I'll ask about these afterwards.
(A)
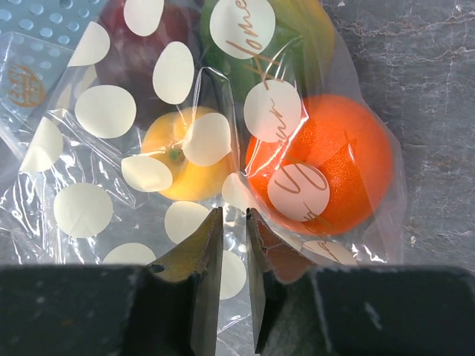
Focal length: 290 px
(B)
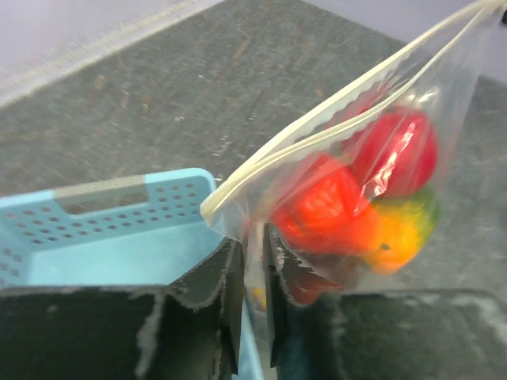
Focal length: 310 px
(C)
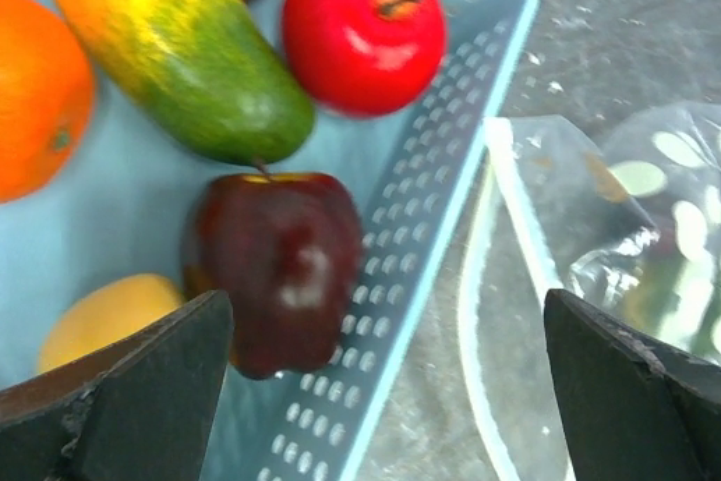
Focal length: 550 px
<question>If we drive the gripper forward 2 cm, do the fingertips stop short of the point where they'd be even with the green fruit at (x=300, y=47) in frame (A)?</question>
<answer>Yes.</answer>
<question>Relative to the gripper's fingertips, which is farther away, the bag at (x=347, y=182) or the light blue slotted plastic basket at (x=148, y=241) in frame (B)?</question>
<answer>The light blue slotted plastic basket.</answer>
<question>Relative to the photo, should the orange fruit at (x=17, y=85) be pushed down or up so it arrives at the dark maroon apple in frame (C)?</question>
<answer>Down.</answer>
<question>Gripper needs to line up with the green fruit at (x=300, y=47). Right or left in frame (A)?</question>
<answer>Right.</answer>
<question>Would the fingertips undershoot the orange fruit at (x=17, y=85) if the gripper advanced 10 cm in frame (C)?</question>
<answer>No.</answer>
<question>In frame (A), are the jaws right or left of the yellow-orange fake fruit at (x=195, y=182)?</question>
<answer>Right.</answer>
